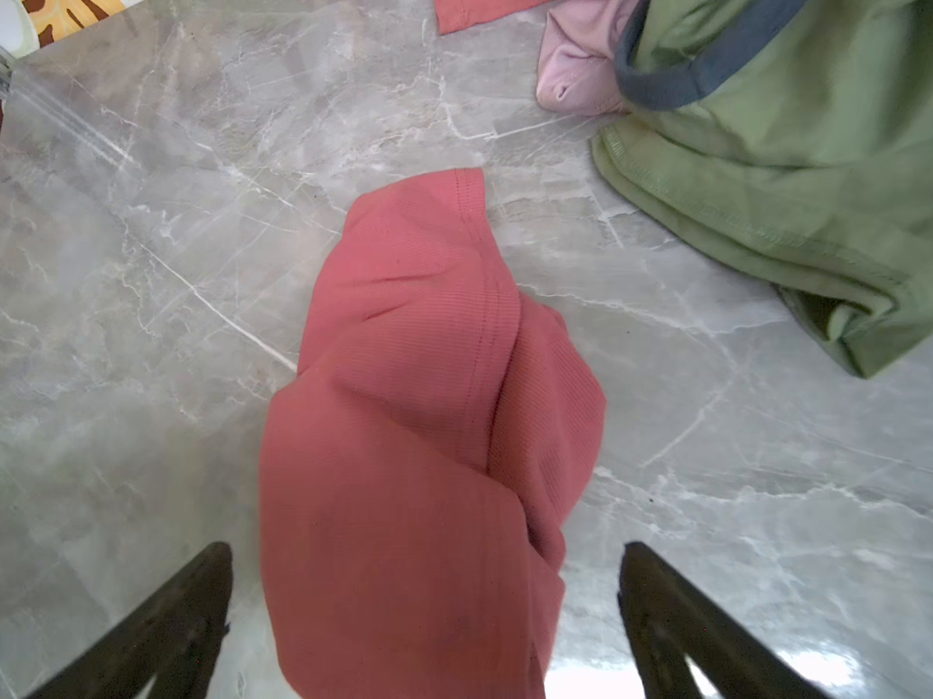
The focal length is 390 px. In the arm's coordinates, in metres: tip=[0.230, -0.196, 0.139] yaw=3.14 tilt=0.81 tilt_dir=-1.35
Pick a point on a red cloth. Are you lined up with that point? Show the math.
Red cloth: at (432, 433)
Spot straight below the gripper: (456, 540)
Gap right in the picture ≈ -0.012 m
Gap up in the picture ≈ 0.040 m
Picture right, in the arm's axes = (cos(yaw), sin(yaw)) = (cos(3.14), sin(3.14)) = (-1.000, 0.002)
Picture up, in the arm's axes = (-sin(yaw), cos(yaw)) = (-0.002, -1.000)
Move = gap right × picture right + gap up × picture up = -0.012 × (-1.000, 0.002) + 0.040 × (-0.002, -1.000) = (0.012, -0.040) m
New position = tip + move = (0.230, -0.196) + (0.012, -0.040) = (0.242, -0.236) m
Distance to move = √(0.012² + (-0.040)²) = 0.042 m
Lined up (within 0.02 m)? 0.042 ≥ 0.02, so no
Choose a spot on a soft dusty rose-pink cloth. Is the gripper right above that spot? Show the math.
Soft dusty rose-pink cloth: at (576, 81)
Spot straight below the gripper: (456, 540)
Gap right in the picture ≈ 0.080 m
Gap up in the picture ≈ 0.248 m
Picture right, in the arm's axes = (cos(yaw), sin(yaw)) = (cos(3.14), sin(3.14)) = (-1.000, 0.002)
Picture up, in the arm's axes = (-sin(yaw), cos(yaw)) = (-0.002, -1.000)
Move = gap right × picture right + gap up × picture up = 0.080 × (-1.000, 0.002) + 0.248 × (-0.002, -1.000) = (-0.080, -0.248) m
New position = tip + move = (0.230, -0.196) + (-0.080, -0.248) = (0.150, -0.444) m
Distance to move = √((-0.080)² + (-0.248)²) = 0.261 m
Lined up (within 0.02 m)? 0.261 ≥ 0.02, so no
